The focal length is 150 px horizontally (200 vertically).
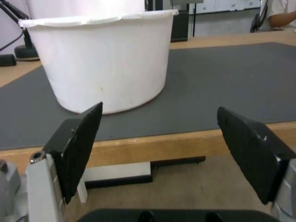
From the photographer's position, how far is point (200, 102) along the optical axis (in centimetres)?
22.1

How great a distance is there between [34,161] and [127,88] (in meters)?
0.14

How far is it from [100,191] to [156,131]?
1.02 metres

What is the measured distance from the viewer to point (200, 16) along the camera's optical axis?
9.170 feet

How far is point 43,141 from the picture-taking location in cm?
17.5

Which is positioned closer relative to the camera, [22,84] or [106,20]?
[106,20]

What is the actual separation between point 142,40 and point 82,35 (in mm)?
67

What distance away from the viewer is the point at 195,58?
41.5cm

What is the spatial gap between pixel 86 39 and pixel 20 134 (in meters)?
0.13

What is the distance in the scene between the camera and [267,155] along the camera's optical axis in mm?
75

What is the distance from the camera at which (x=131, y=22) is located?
6.48 inches

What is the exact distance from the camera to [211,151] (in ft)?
0.59

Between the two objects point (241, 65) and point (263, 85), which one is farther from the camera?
point (241, 65)

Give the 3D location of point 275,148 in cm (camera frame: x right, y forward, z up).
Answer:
(6.4, 7.4, -1.4)

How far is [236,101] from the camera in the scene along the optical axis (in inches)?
8.53

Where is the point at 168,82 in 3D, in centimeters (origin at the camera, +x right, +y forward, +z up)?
(4.1, 29.1, 4.3)

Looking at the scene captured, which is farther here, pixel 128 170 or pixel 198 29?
pixel 198 29
